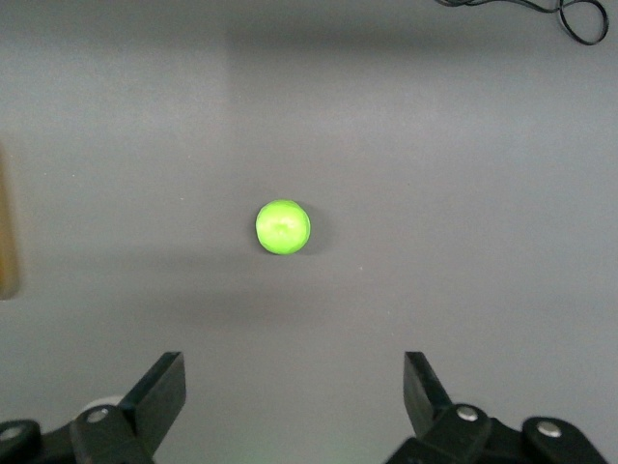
Q1. How wide does the apple measure?
A) 14.8 cm
B) 7.6 cm
C) 3.9 cm
A1. B) 7.6 cm

